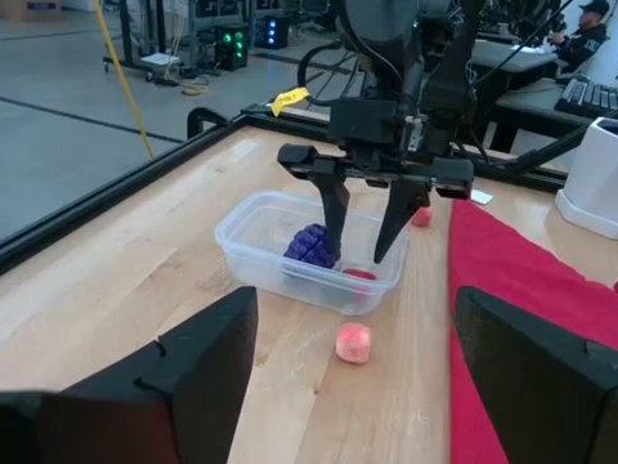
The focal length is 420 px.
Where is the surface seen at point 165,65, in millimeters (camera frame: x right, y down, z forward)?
(-1354, -1575, 3973)

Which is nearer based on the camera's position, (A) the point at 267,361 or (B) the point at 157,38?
(A) the point at 267,361

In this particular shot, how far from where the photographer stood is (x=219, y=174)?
0.609m

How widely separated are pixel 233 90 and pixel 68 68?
173.4 centimetres

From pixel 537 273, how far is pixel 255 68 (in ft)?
15.670

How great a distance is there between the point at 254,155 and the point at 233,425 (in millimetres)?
627

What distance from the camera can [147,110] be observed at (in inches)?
134.18

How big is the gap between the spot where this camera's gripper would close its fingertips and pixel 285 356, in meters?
0.237

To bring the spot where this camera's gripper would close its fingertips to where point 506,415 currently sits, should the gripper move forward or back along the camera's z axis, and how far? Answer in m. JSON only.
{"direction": "back", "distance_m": 0.028}

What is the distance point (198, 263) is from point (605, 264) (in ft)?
1.637

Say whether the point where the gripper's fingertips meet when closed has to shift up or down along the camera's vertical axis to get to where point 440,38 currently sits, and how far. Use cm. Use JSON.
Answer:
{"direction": "up", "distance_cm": 20.1}

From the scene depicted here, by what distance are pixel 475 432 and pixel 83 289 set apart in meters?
0.338

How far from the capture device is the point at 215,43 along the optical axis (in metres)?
4.392

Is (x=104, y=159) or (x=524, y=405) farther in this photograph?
(x=104, y=159)

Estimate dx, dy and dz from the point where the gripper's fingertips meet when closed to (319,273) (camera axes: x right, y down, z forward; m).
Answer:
(-0.004, 0.015, 0.241)

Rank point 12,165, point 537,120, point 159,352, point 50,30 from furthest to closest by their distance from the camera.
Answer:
point 50,30
point 12,165
point 537,120
point 159,352

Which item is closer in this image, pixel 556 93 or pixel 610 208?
pixel 610 208

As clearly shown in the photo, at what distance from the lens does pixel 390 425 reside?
286 millimetres

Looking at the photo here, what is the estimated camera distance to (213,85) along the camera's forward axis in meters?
3.974

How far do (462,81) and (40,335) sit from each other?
2.115ft

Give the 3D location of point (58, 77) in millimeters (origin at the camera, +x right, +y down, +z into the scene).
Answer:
(-2325, -1429, 3920)

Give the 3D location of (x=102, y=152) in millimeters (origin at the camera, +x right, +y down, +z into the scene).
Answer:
(-1352, -518, 2762)

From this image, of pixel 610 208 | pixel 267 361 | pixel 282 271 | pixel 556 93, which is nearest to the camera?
pixel 267 361

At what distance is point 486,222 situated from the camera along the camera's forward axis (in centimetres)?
56.1

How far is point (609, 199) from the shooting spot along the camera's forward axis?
564 mm

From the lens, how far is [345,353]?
32.6 cm

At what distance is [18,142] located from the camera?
275.2cm
